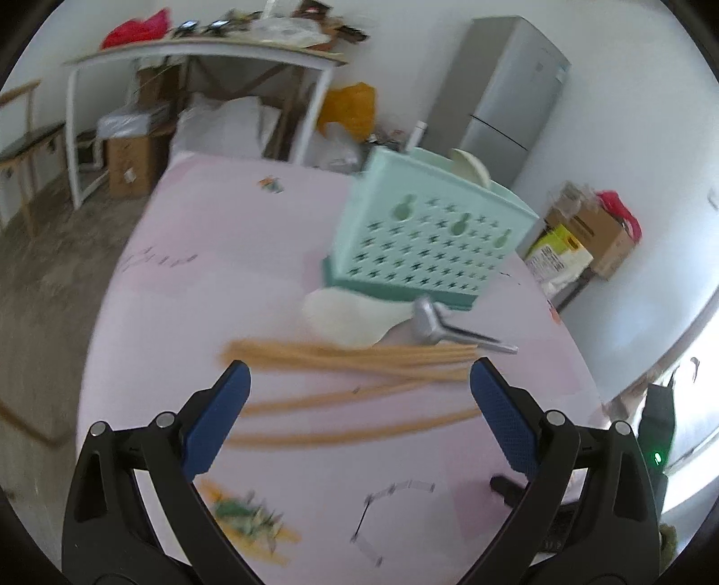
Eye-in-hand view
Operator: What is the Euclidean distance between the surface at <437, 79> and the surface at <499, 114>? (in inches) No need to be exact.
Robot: approximately 25 in
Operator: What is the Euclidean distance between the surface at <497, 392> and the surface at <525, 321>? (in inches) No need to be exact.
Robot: approximately 13 in
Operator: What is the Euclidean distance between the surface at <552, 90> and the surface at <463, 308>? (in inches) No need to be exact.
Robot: approximately 83 in
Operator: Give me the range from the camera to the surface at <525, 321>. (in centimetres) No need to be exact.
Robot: approximately 35 cm
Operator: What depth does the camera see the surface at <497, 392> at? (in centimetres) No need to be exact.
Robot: approximately 8 cm
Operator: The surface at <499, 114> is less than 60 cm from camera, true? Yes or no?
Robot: no
